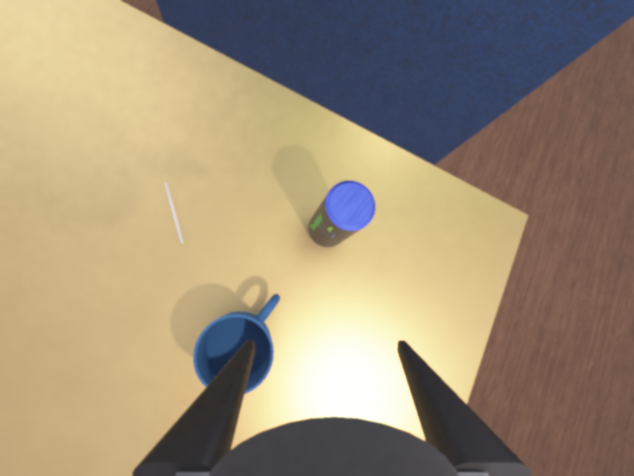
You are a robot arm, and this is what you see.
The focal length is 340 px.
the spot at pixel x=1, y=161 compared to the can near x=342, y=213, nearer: the can near x=342, y=213
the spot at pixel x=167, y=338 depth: 0.42 metres
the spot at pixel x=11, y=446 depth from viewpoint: 0.38 metres
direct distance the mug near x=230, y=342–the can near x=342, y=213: 0.22 metres
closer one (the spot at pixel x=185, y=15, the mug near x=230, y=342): the mug near x=230, y=342
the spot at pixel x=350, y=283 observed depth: 0.47 metres
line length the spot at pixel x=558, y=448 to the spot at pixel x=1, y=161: 2.01 metres
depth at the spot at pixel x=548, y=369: 1.50 metres
